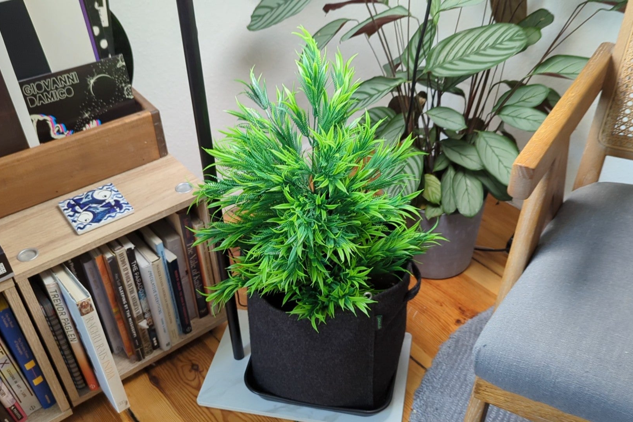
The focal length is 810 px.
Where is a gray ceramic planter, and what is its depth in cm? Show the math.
Position in the image: (450, 249)
Edge pixels: (430, 278), (483, 204)
Size in the image = √((483 − 430)² + (278 − 204)²) = 91 px
Actual size ≈ 17.1 cm
Depth = focal length × actual size ÷ size in the image = 810 × 17.1 ÷ 91 = 152.2 cm
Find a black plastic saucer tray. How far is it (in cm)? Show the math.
Position in the image: (330, 408)
Edge pixels: (246, 386), (386, 407)
Size in the image = √((386 − 246)² + (407 − 386)²) = 142 px
Actual size ≈ 22.8 cm
Depth = focal length × actual size ÷ size in the image = 810 × 22.8 ÷ 142 = 130.1 cm
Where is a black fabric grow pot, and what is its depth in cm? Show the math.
Position in the image: (330, 351)
Edge pixels: (249, 365), (403, 339)
Size in the image = √((403 − 249)² + (365 − 339)²) = 156 px
Actual size ≈ 22.7 cm
Depth = focal length × actual size ÷ size in the image = 810 × 22.7 ÷ 156 = 117.9 cm
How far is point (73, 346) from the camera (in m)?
1.206
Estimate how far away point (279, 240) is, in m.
1.062
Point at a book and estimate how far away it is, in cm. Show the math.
Position in the image: (92, 337)
Edge pixels: (62, 265), (123, 409)
Size in the image = √((123 − 62)² + (409 − 265)²) = 156 px
Actual size ≈ 22.2 cm
Depth = focal length × actual size ÷ size in the image = 810 × 22.2 ÷ 156 = 115.3 cm
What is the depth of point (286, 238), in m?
1.060
